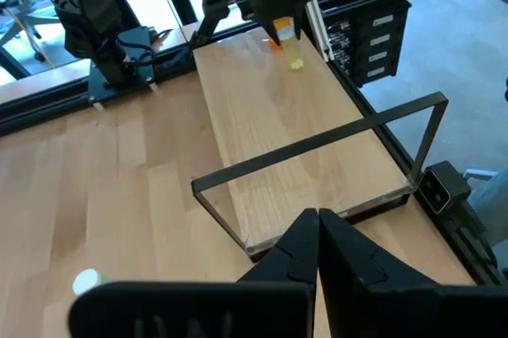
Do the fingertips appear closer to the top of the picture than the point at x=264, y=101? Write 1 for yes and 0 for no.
0
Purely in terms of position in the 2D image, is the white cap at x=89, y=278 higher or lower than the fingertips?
lower
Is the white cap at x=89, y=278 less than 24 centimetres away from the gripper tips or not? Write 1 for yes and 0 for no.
0
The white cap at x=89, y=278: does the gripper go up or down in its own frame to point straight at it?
down
